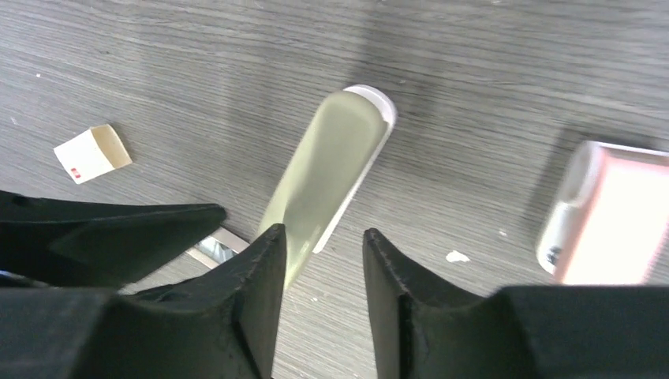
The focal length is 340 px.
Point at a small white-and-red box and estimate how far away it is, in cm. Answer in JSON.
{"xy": [90, 152], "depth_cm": 23.8}
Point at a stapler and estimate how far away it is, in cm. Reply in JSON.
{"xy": [331, 166], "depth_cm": 13.9}
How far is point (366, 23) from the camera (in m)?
0.150
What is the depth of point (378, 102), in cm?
14.7
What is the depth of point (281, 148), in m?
0.196
